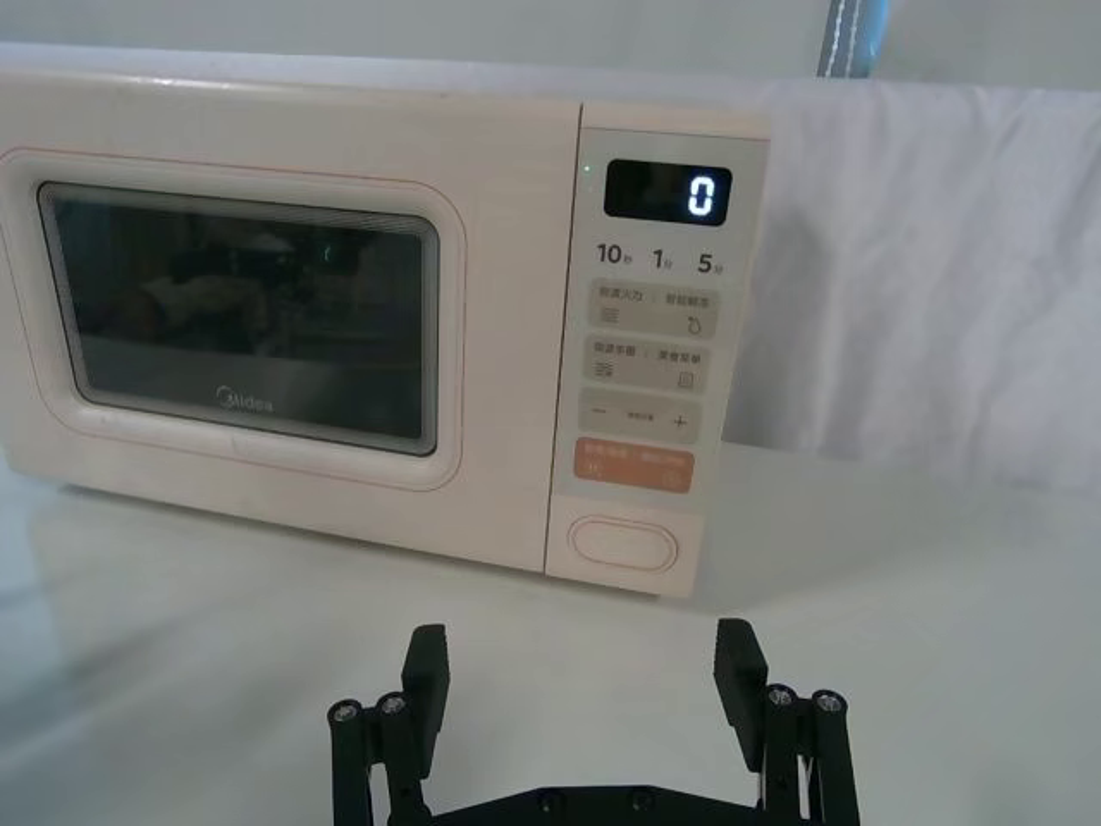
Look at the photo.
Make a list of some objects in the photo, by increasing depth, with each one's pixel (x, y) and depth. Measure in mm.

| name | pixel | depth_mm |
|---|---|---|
| pink microwave oven | [448, 310] | 333 |
| white cloth curtain | [928, 272] | 591 |

